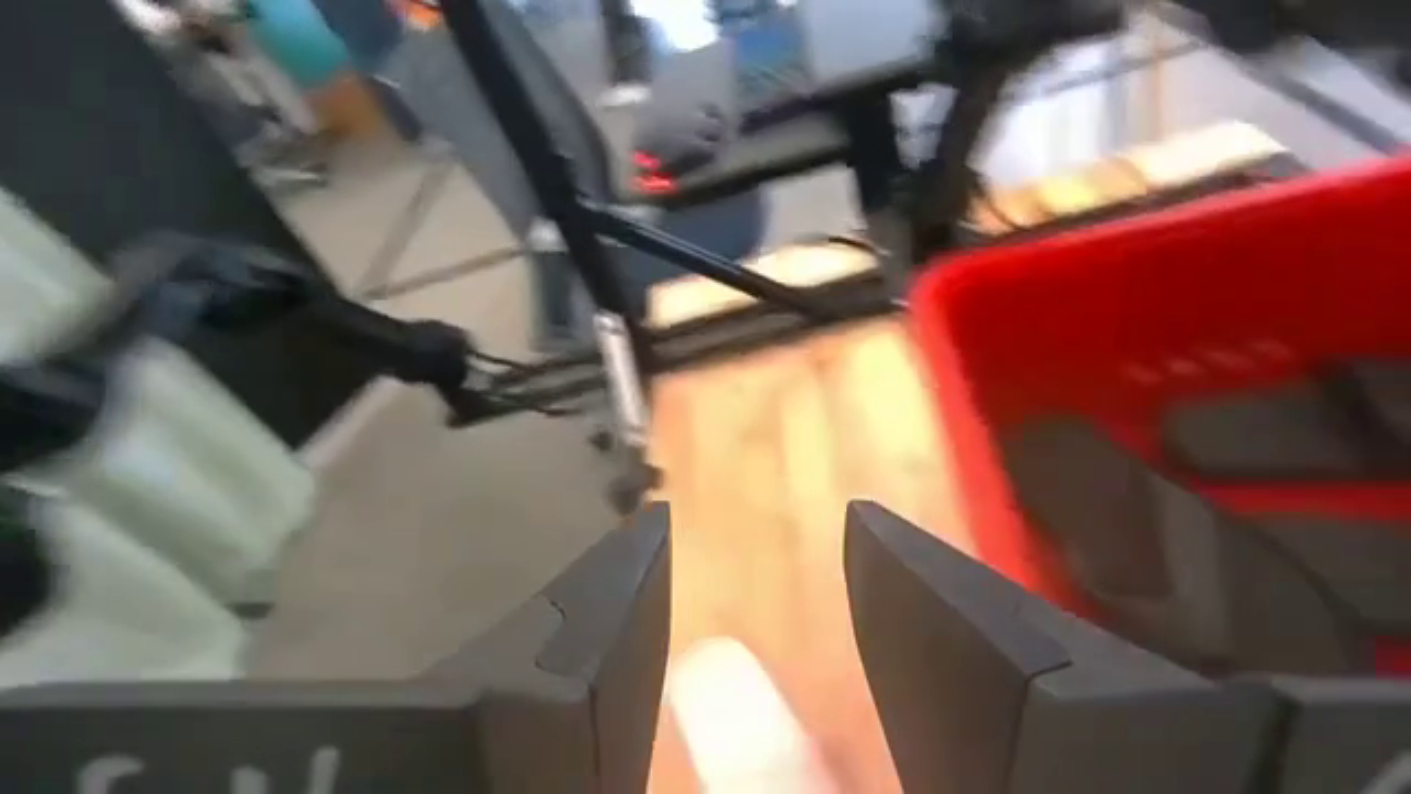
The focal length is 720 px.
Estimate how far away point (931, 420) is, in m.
0.69
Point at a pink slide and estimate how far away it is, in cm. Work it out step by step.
Location: (728, 706)
Edge pixels: (690, 760), (787, 708)
Size in the image = sqrt((787 - 690)**2 + (760 - 708)**2) = 110 px
Actual size ~ 7.9 cm
Depth = focal length * actual size / size in the image = 720 * 7.9 / 110 = 51.7 cm
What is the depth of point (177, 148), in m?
2.00
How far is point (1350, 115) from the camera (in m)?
2.08
